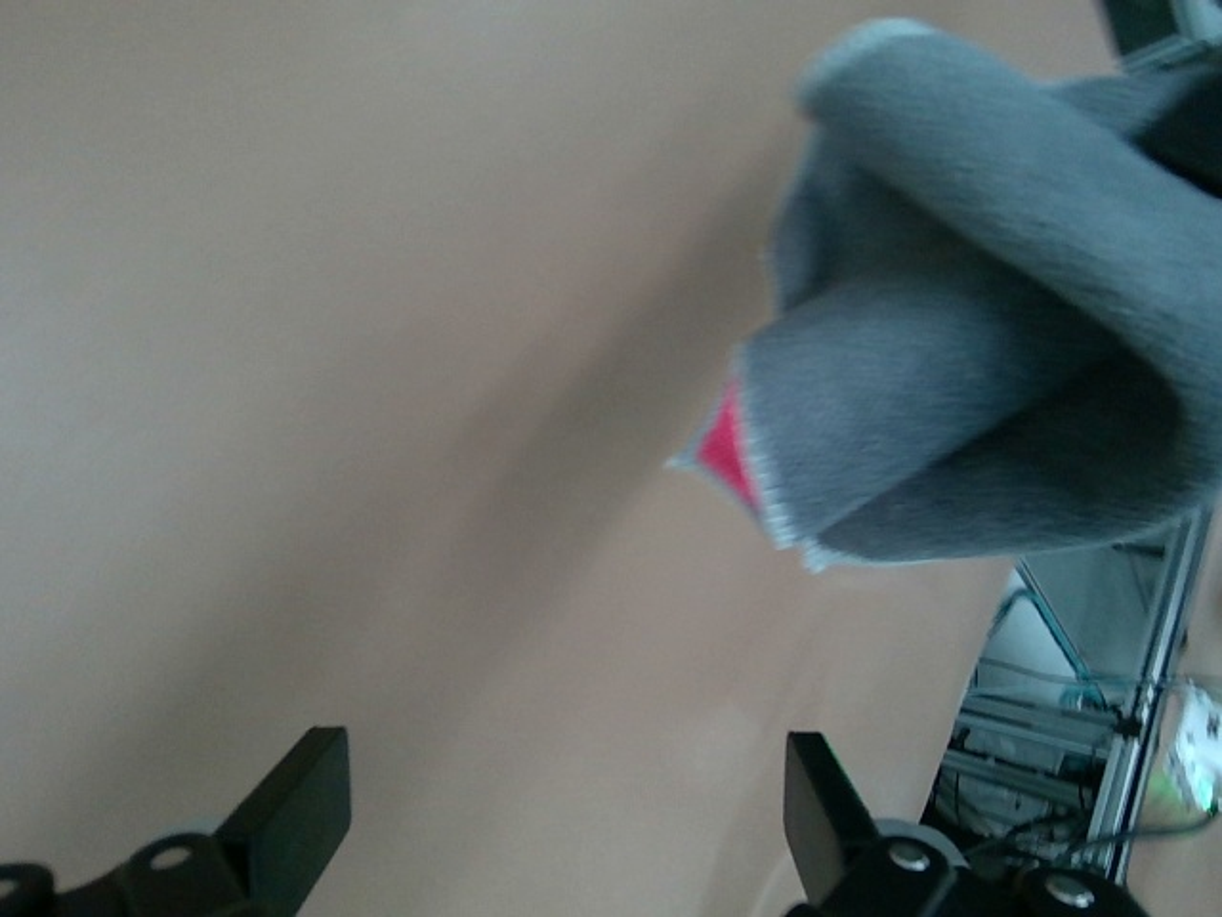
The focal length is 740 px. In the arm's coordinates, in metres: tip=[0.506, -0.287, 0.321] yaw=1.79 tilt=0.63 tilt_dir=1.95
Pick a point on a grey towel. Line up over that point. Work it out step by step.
Grey towel: at (982, 373)
Where the gripper would land: (272, 584)
Error right in the picture ~ 0.101 m
Error up in the picture ~ 0.084 m
Picture right, in the arm's axes = (cos(yaw), sin(yaw)) = (cos(1.79), sin(1.79)) = (-0.217, 0.976)
Picture up, in the arm's axes = (-sin(yaw), cos(yaw)) = (-0.976, -0.217)
Move = error right * picture right + error up * picture up = 0.101 * (-0.217, 0.976) + 0.084 * (-0.976, -0.217) = (-0.104, 0.080) m
Target = tip + move = (0.506, -0.287) + (-0.104, 0.080) = (0.402, -0.207) m
Distance to move = sqrt((-0.104)**2 + 0.080**2) = 0.131 m
Lined up to begin with (within 0.02 m)? 0.131 >= 0.02, so no
